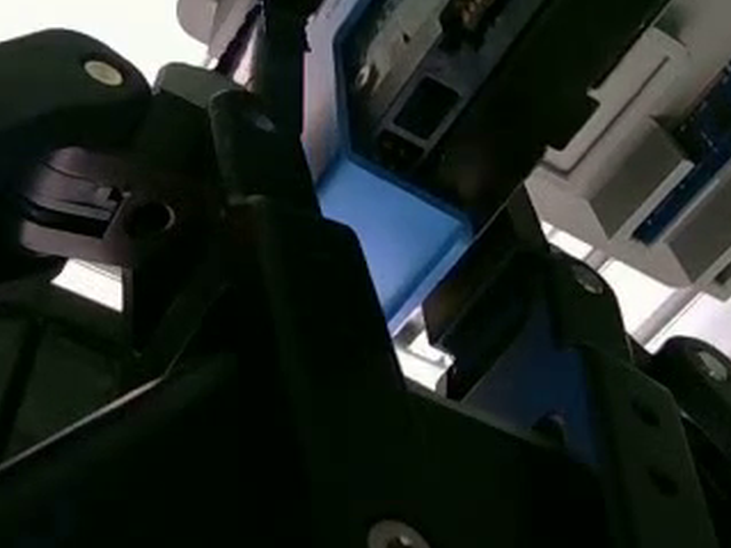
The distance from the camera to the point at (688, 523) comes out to 8.9 cm.
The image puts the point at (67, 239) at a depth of 10.5 cm.
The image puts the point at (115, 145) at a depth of 10.4 cm.
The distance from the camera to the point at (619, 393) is 10.1 cm.
